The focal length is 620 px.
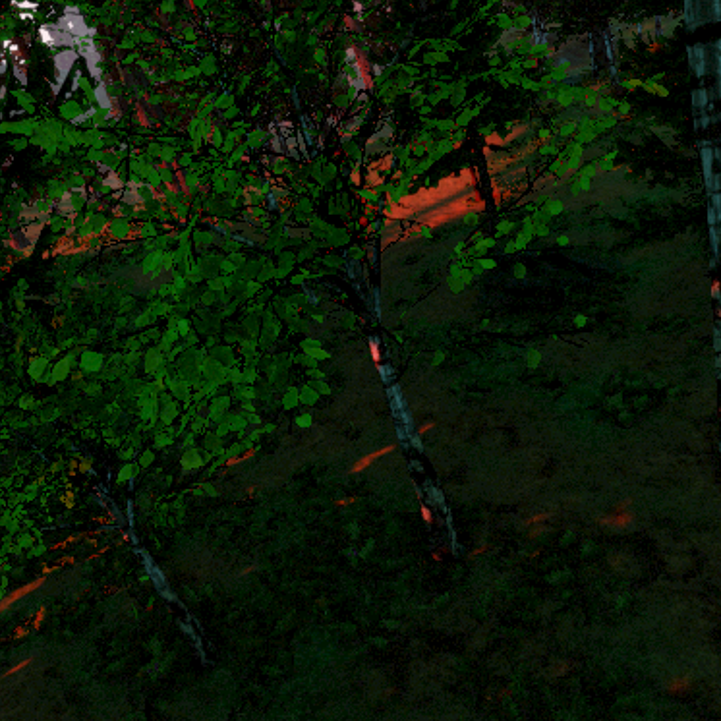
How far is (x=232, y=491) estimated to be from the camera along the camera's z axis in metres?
10.9

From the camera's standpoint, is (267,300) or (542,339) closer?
(267,300)

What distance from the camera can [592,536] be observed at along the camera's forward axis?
7.32 m

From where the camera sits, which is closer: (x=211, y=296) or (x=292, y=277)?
(x=292, y=277)

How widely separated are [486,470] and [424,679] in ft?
11.0

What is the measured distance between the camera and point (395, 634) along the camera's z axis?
6895 millimetres

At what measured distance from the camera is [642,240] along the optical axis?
11405 mm

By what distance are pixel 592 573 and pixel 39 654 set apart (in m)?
7.64

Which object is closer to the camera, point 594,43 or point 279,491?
point 279,491

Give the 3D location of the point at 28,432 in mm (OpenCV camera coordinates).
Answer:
(-8298, 1794, 14637)

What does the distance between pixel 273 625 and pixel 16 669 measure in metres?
4.04

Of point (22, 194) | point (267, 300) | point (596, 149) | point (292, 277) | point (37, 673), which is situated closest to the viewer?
point (267, 300)

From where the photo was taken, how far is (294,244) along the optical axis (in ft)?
12.7

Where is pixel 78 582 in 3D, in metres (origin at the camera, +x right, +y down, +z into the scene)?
(-4.86, 3.82, 9.99)

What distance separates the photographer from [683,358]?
1046cm

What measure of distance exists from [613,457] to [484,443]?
1.88 meters

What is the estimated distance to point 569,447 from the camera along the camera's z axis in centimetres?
889

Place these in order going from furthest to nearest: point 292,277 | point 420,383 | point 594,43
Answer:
1. point 594,43
2. point 420,383
3. point 292,277

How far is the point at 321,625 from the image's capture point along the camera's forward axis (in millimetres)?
7402

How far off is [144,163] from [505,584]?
18.6 feet

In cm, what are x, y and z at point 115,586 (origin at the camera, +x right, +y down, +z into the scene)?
(-391, 359, 927)

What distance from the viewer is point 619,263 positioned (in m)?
14.8

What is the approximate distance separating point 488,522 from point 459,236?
1425 centimetres
